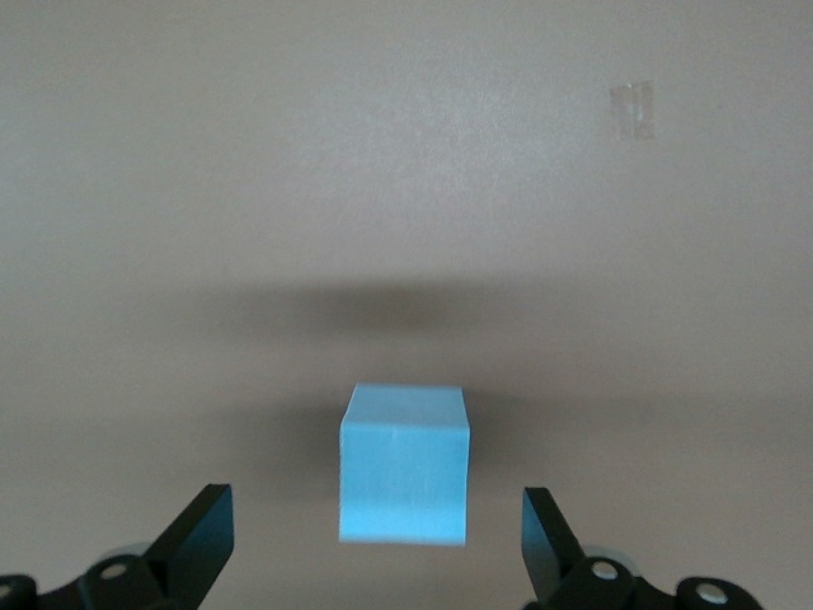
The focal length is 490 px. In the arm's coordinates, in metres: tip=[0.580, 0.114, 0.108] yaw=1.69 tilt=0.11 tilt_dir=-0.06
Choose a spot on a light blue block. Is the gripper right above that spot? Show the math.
Light blue block: at (404, 464)
Going straight down, the gripper lands at: (391, 415)
Error right in the image ~ 0.007 m
Error up in the image ~ -0.020 m
Image right, in the arm's axes = (cos(yaw), sin(yaw)) = (cos(1.69), sin(1.69)) = (-0.119, 0.993)
Image up, in the arm's axes = (-sin(yaw), cos(yaw)) = (-0.993, -0.119)
Move = error right * image right + error up * image up = 0.007 * (-0.119, 0.993) + (-0.020) * (-0.993, -0.119) = (0.019, 0.009) m
New position = tip + move = (0.580, 0.114) + (0.019, 0.009) = (0.599, 0.123) m
Length of the move = sqrt(0.019**2 + 0.009**2) = 0.021 m
Lined up (within 0.02 m)? 0.021 >= 0.02, so no
